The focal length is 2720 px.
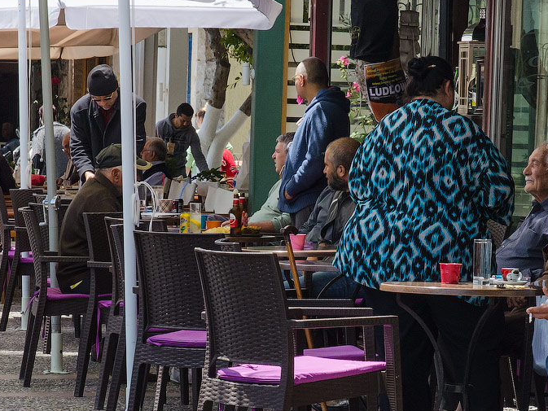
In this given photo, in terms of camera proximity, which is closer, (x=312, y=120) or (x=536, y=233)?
(x=536, y=233)

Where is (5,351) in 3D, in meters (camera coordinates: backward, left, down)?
(-18.76, 1.85, 1.00)

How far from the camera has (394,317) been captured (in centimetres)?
1080

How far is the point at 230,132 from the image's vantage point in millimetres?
37830

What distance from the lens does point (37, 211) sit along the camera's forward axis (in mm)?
16950

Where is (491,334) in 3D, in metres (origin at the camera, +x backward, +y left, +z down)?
(-12.27, -0.98, 0.58)

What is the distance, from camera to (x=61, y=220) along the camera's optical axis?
18.0m

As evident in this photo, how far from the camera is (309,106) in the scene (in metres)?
15.6

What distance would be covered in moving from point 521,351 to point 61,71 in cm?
5062

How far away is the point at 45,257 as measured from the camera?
51.4ft

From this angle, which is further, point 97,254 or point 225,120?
point 225,120

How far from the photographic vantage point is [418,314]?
40.3 feet

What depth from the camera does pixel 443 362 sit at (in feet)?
40.5

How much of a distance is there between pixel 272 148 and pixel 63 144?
9.33 feet

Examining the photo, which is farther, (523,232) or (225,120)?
(225,120)

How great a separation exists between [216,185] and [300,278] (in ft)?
30.1

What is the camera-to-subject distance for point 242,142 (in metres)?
43.0

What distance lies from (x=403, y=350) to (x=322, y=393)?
204 centimetres

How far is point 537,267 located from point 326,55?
15151mm

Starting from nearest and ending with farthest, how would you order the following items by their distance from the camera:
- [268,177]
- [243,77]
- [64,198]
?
[64,198]
[268,177]
[243,77]

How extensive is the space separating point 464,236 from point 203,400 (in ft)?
5.97

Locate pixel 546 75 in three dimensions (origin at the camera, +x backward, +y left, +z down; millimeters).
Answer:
(-19645, -1973, -944)

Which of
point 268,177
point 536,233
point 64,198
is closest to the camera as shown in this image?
point 536,233
